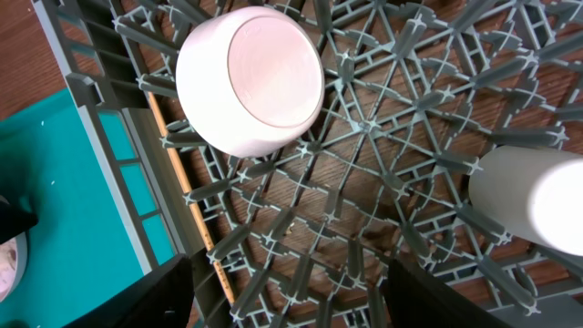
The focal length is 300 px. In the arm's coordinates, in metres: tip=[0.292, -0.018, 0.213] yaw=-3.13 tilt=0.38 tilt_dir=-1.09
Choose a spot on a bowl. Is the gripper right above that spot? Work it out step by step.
Bowl: pixel (250, 77)
Where the gripper would land: (326, 177)
Gap right in the picture ≈ -0.046 m
Gap up in the picture ≈ 0.083 m
Picture right, in the arm's axes = (cos(yaw), sin(yaw)) = (cos(-3.13), sin(-3.13)) = (-1.000, -0.012)
Picture up, in the arm's axes = (-sin(yaw), cos(yaw)) = (0.012, -1.000)
Move = gap right × picture right + gap up × picture up = -0.046 × (-1.000, -0.012) + 0.083 × (0.012, -1.000) = (0.047, -0.082) m
Target = tip + move = (0.292, -0.018) + (0.047, -0.082) = (0.339, -0.100) m
Distance to move = √(0.047² + (-0.082)²) = 0.095 m
Lined up (within 0.02 m)? 0.095 ≥ 0.02, so no
